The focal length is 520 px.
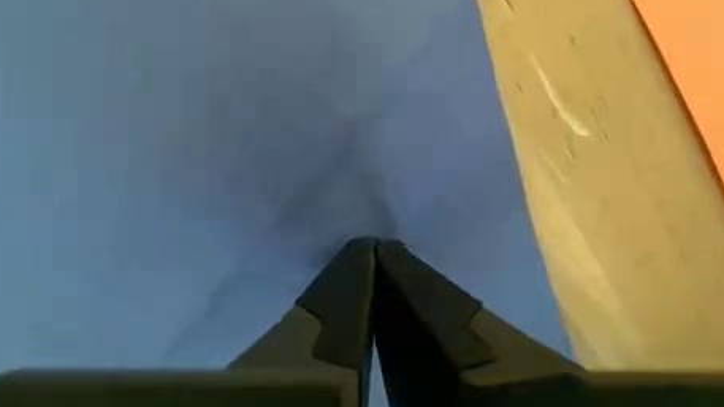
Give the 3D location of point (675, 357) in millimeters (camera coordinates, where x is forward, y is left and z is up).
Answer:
(120, -69, -34)

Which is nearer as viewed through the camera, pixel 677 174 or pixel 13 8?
pixel 13 8

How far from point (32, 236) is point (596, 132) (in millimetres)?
108

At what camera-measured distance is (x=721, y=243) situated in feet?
0.377

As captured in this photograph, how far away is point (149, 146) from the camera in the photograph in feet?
0.290

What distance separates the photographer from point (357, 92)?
9.4 cm

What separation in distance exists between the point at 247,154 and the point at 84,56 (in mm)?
32

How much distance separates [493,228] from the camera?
0.104 metres

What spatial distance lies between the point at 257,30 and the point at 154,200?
0.035 metres

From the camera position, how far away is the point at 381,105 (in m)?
0.095

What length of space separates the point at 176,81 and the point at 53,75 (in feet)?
0.067

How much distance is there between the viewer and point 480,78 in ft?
0.320

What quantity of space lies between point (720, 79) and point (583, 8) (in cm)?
3.3

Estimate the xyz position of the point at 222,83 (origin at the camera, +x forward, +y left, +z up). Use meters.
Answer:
(0.089, 0.025, 0.021)

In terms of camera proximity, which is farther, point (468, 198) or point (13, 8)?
point (468, 198)

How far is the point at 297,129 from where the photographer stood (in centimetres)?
9.3

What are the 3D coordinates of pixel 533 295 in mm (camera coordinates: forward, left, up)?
(110, -35, -19)

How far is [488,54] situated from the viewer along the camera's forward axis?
0.318ft

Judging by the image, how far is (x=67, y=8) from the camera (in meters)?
0.081
